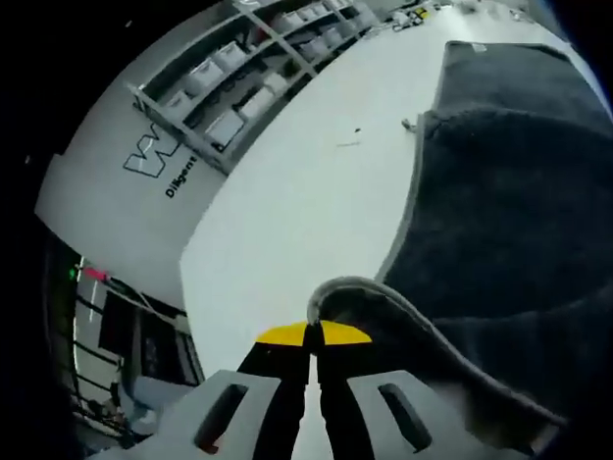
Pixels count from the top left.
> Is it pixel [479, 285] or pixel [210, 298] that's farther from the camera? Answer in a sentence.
It's pixel [210, 298].
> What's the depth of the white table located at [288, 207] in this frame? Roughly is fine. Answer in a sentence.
The white table located at [288, 207] sits about 13 inches away.
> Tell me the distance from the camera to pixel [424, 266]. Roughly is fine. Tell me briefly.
6 inches from the camera.
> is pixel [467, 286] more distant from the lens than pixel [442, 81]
No.
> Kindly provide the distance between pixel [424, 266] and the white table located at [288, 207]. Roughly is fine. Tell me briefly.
Roughly 9 inches in a straight line.
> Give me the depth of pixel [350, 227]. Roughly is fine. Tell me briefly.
Approximately 9 inches.
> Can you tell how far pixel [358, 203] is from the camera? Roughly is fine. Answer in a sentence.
That's 9 inches.
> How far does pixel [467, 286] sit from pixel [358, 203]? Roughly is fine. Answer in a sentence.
It comes to 6 inches.
